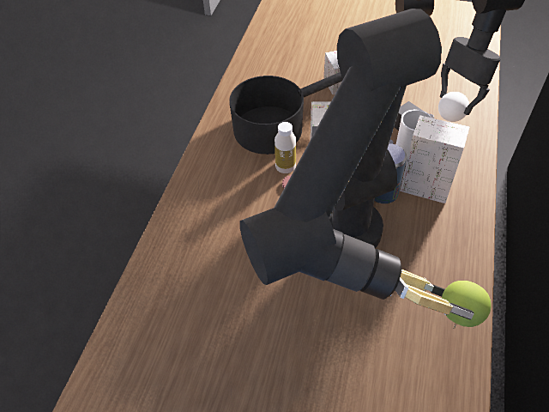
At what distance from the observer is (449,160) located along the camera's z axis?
1104 mm

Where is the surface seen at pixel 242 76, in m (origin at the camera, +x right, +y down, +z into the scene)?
(-0.085, -0.341, 1.484)

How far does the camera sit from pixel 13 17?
288.5 centimetres

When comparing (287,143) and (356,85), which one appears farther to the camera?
(287,143)

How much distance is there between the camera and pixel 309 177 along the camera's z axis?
765mm

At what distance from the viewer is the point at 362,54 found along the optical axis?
29.04 inches

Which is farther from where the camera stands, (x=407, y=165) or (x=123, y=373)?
(x=407, y=165)

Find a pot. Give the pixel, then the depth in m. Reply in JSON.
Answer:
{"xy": [269, 108], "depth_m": 1.397}

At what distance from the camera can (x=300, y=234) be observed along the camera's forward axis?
0.761 metres

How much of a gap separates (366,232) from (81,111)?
1.714 metres

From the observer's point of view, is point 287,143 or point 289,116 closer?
point 287,143

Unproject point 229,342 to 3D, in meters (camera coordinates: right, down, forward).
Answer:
(-0.081, 0.244, 1.011)

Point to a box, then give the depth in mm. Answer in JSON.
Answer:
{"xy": [433, 158], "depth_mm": 1116}

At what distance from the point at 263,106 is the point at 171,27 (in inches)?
63.19

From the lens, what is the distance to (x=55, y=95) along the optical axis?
8.156ft

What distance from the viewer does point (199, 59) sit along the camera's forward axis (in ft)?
8.609

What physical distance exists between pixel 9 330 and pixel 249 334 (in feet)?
3.613

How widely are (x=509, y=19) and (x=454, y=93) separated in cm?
182.6

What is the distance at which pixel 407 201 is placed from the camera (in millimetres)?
1205
